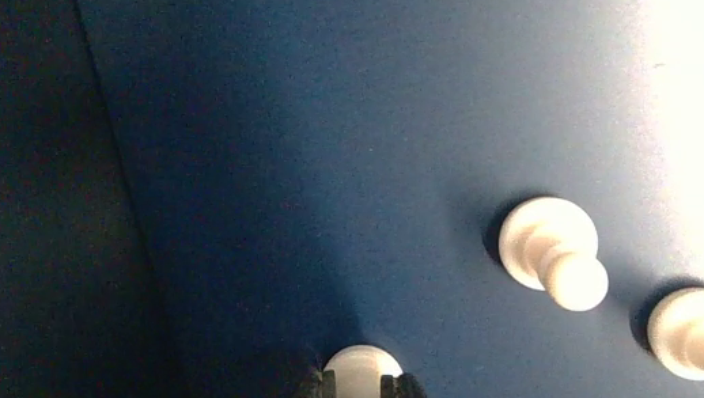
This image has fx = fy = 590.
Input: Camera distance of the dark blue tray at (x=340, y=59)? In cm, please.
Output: 9.9 cm.
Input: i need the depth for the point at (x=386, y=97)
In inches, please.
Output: 3.9 in.
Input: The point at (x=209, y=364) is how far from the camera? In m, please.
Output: 0.113 m.
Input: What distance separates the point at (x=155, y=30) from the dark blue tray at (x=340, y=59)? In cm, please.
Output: 3.2 cm.
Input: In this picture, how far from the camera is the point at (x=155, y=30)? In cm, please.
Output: 10.0 cm.
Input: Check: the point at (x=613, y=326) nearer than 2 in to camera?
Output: No.
